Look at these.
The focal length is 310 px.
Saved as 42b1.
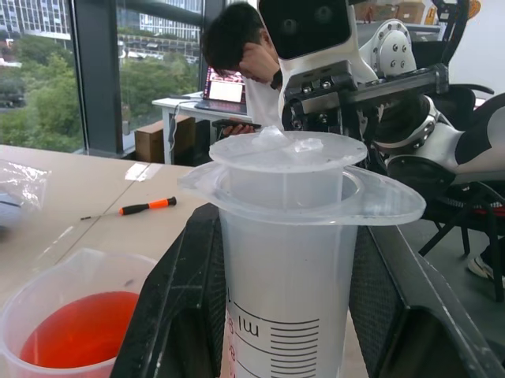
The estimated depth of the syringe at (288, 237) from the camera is 7.2cm.
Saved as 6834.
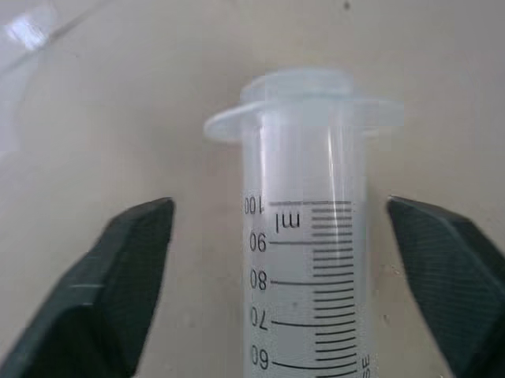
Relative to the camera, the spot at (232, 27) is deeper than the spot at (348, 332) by 4.7cm.
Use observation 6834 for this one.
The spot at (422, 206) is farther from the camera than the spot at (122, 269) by 2.2cm.
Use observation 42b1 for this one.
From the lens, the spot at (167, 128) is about 123.9cm away.
